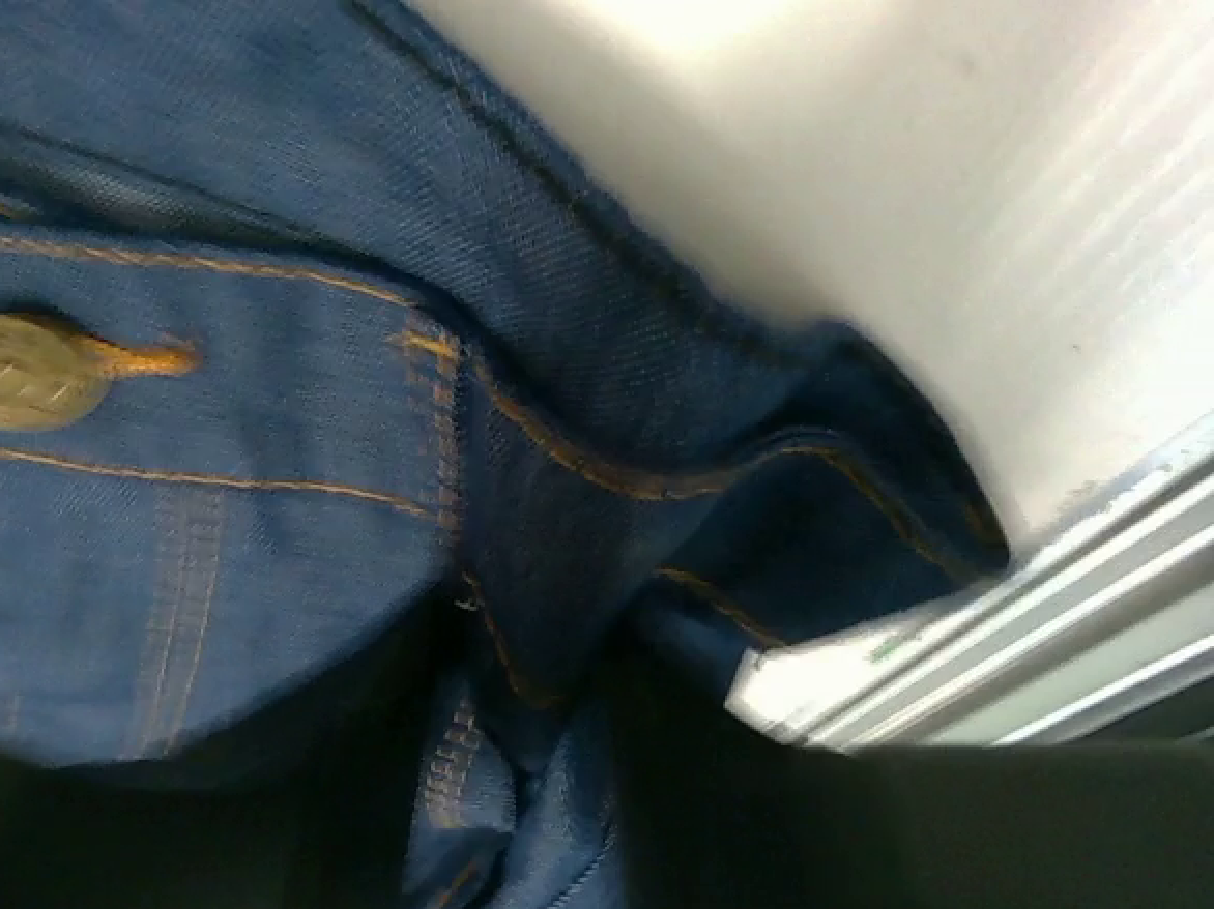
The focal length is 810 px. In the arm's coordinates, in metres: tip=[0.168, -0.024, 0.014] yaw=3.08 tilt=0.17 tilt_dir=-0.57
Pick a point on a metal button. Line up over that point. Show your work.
Metal button: at (3, 369)
Going straight down, the gripper lands at: (517, 599)
Offset right in the picture ≈ -0.073 m
Offset up in the picture ≈ 0.049 m
Picture right, in the arm's axes = (cos(yaw), sin(yaw)) = (cos(3.08), sin(3.08)) = (-0.998, 0.062)
Picture up, in the arm's axes = (-sin(yaw), cos(yaw)) = (-0.062, -0.998)
Move = offset right × picture right + offset up × picture up = -0.073 × (-0.998, 0.062) + 0.049 × (-0.062, -0.998) = (0.070, -0.053) m
Target = tip + move = (0.168, -0.024) + (0.070, -0.053) = (0.238, -0.077) m
Distance to move = √(0.070² + (-0.053)²) = 0.088 m
Lined up already (within 0.02 m)? 0.088 ≥ 0.02, so no
